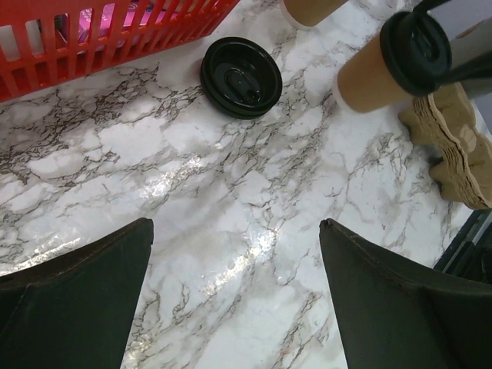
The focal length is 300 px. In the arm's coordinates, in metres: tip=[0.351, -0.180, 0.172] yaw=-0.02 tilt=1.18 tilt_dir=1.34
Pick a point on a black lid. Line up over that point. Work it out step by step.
Black lid: pixel (240, 76)
Going straight down, the gripper lands at: (166, 245)
Error right in the image ≈ 0.064 m
Error up in the image ≈ 0.186 m
Image right, in the arm's axes = (cos(yaw), sin(yaw)) = (cos(-0.02), sin(-0.02)) = (1.000, -0.020)
Image up, in the arm's axes = (-sin(yaw), cos(yaw)) = (0.020, 1.000)
Move = error right × image right + error up × image up = 0.064 × (1.000, -0.020) + 0.186 × (0.020, 1.000) = (0.068, 0.185) m
Goal = tip + move = (0.351, -0.180) + (0.068, 0.185) = (0.419, 0.005) m
Length of the move = √(0.068² + 0.185²) = 0.197 m
Lined up before moving (within 0.02 m)? 0.197 ≥ 0.02, so no
